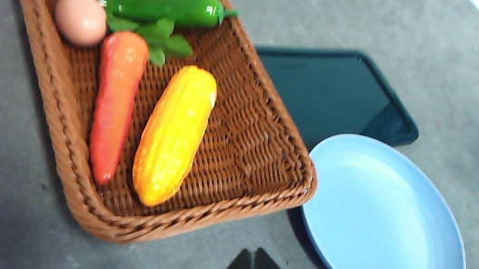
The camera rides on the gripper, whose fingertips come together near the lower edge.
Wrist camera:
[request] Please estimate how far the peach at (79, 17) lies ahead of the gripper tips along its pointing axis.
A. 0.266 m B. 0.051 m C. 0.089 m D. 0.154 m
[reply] A. 0.266 m
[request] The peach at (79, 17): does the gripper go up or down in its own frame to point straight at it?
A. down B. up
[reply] B. up
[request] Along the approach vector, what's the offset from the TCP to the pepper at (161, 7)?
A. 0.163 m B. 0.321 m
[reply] B. 0.321 m
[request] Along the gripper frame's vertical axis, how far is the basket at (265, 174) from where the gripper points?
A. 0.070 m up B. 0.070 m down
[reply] B. 0.070 m down
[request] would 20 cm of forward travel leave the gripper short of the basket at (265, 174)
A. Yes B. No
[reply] A. Yes
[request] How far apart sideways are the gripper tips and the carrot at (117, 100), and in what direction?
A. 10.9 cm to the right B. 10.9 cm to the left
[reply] B. 10.9 cm to the left
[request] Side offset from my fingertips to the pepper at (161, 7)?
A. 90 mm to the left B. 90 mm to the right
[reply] A. 90 mm to the left
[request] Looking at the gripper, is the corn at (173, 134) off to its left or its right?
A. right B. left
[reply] B. left
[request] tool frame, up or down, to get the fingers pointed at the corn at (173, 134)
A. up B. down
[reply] B. down
